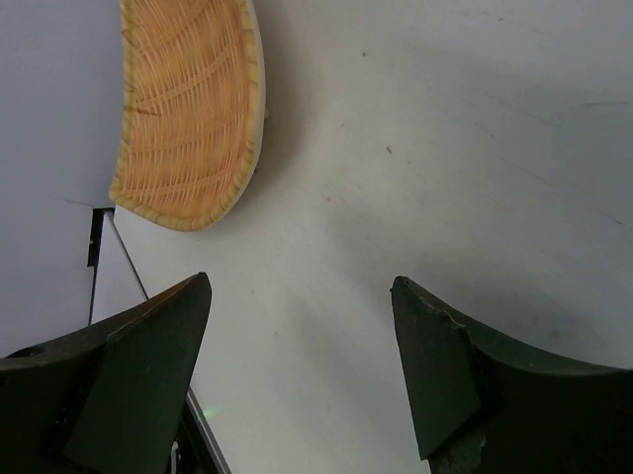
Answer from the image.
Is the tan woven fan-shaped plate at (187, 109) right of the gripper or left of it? left
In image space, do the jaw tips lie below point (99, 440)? no
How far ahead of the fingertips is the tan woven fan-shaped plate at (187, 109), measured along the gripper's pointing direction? 18.2 centimetres
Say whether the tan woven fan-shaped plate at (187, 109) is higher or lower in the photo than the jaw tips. higher
